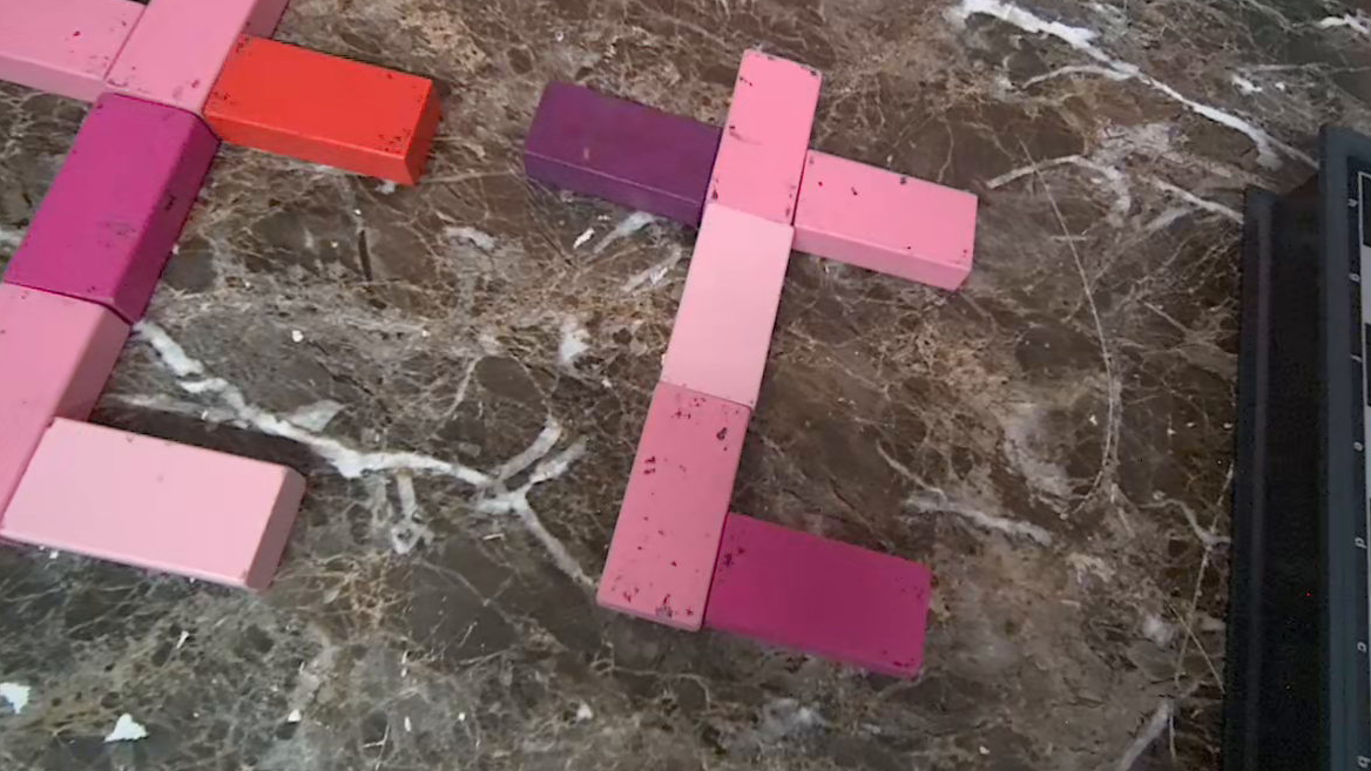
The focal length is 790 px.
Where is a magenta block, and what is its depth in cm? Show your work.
Pixel: (112, 212)
Endpoints: (73, 296), (158, 105)
Apparent size = sqrt((158 - 73)**2 + (296 - 105)**2) = 209 px
Real size ~ 5.8 cm
Depth = focal length * real size / apparent size = 790 * 5.8 / 209 = 21.9 cm
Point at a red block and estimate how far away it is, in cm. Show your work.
Pixel: (346, 114)
Endpoints: (216, 82), (432, 136)
Apparent size = sqrt((432 - 216)**2 + (136 - 82)**2) = 223 px
Real size ~ 6.6 cm
Depth = focal length * real size / apparent size = 790 * 6.6 / 223 = 23.4 cm
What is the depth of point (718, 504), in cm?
22.1
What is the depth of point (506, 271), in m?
0.249
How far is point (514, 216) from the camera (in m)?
0.256
